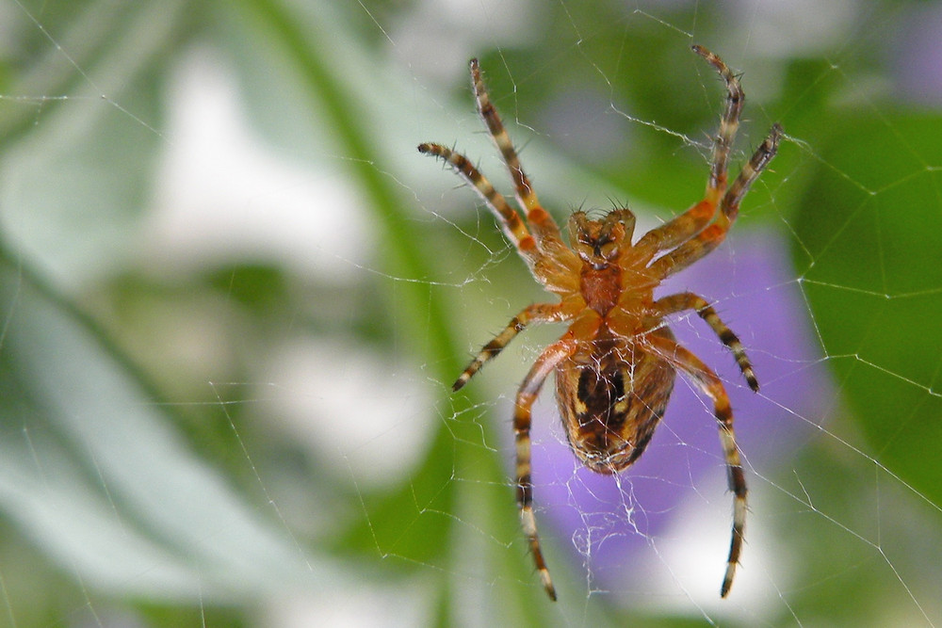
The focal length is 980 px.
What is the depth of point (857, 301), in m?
0.050
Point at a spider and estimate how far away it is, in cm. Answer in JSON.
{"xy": [614, 313], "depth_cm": 5.1}
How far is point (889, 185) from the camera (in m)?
0.049
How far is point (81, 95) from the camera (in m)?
0.058
